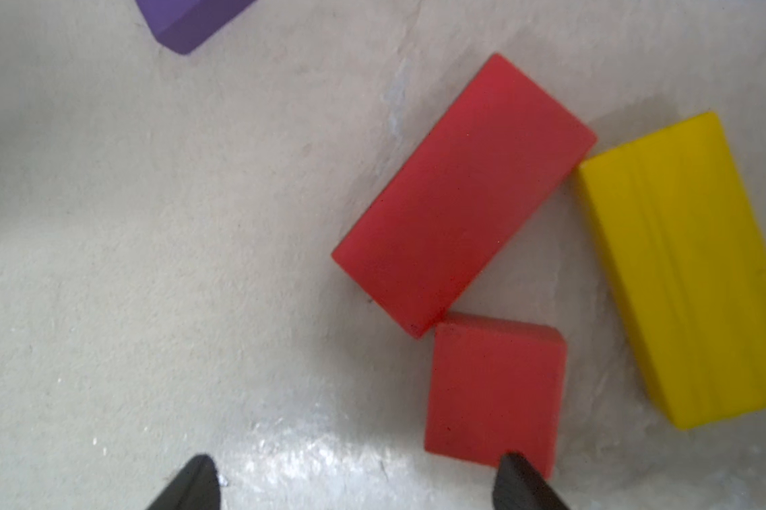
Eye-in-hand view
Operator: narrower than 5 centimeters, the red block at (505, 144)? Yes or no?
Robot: Yes.
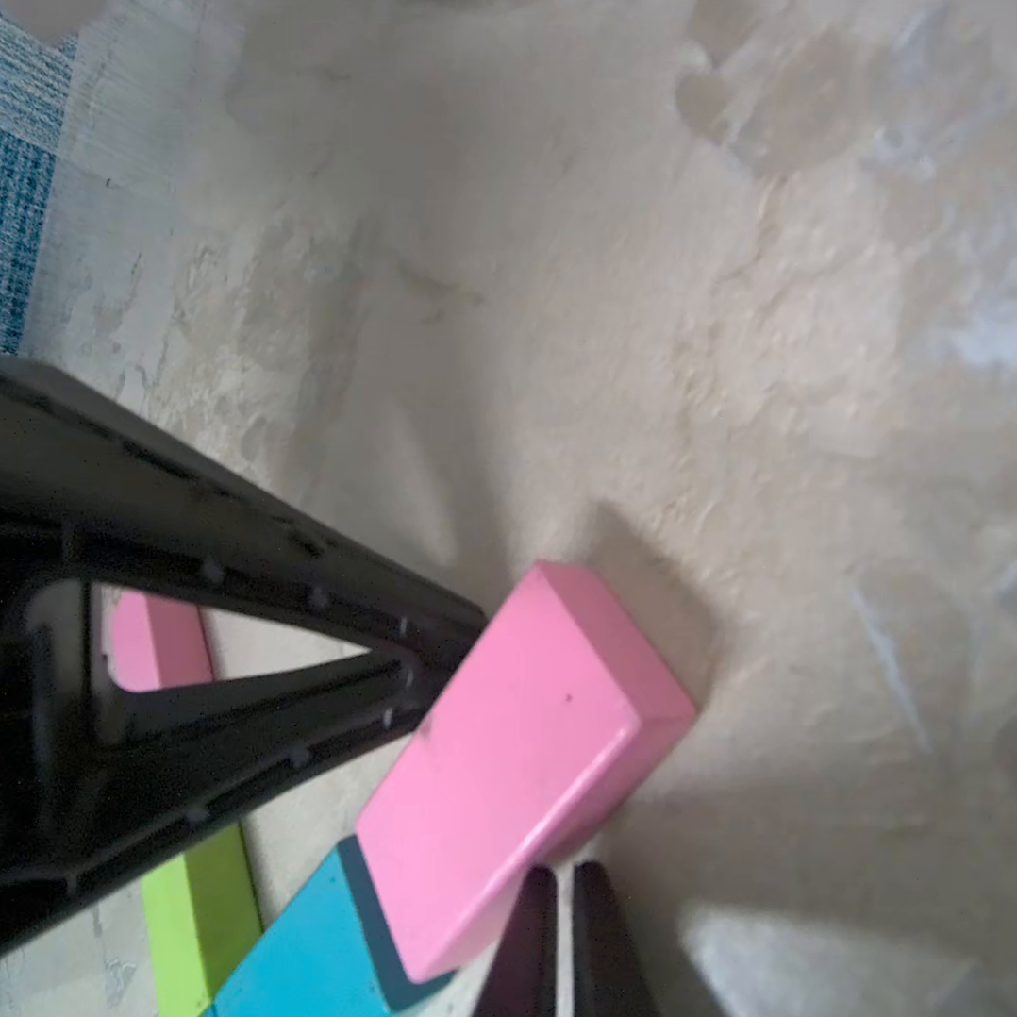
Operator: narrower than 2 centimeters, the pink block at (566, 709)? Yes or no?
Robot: No.
